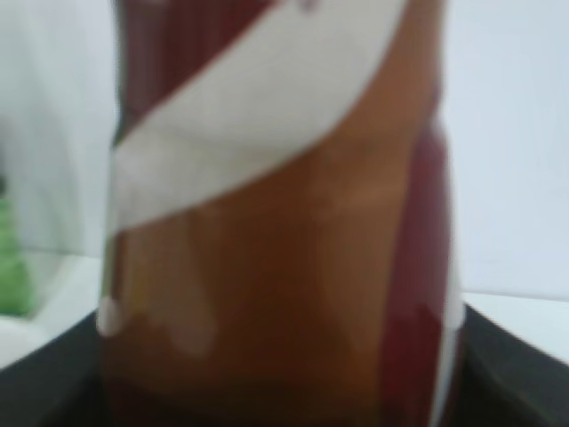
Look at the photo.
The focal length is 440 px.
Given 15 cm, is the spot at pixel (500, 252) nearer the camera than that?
No.
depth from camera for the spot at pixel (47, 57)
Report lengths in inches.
11.6 in.
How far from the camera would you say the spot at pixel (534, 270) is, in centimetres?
33.8 cm.
